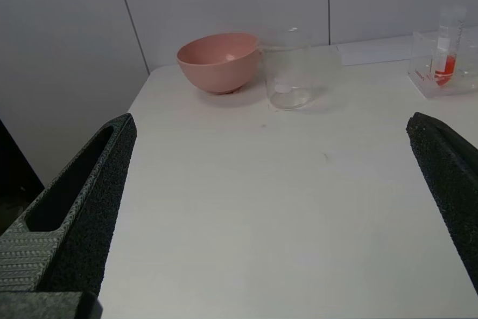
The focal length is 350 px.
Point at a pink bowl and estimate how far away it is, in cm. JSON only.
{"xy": [222, 70], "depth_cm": 55.7}
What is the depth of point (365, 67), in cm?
59.4
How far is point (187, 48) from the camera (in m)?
0.625
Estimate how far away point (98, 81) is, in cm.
80.3
